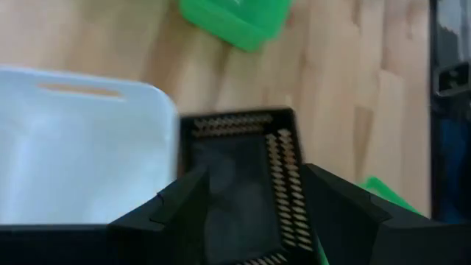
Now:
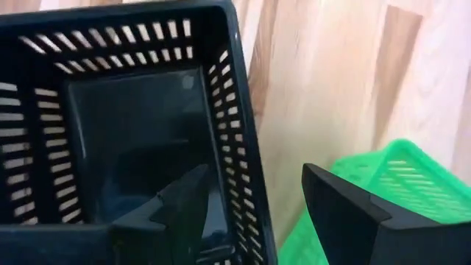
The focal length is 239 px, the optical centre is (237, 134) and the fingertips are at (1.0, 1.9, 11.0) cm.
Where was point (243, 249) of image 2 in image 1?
[291, 245]
